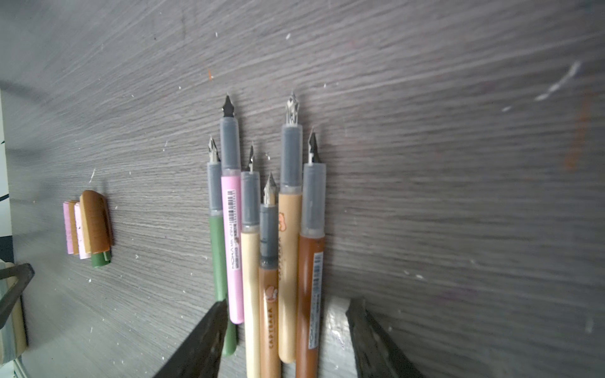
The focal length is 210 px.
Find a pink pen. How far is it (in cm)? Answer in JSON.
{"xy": [230, 129], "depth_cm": 11.8}
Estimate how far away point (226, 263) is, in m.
0.122
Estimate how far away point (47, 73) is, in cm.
29.2
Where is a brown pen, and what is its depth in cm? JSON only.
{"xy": [312, 240], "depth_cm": 9.4}
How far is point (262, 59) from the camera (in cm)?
11.6
